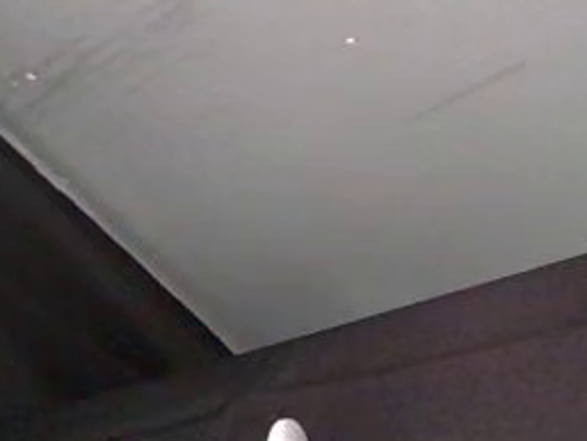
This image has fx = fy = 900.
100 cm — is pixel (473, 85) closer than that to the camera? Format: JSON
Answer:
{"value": true}
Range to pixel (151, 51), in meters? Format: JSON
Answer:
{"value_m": 0.829}
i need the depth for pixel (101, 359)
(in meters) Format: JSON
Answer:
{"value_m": 1.034}
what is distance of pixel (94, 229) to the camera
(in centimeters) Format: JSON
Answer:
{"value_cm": 99.3}
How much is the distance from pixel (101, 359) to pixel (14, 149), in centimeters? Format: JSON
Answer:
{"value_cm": 26.1}
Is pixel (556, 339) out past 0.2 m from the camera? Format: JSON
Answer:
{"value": true}
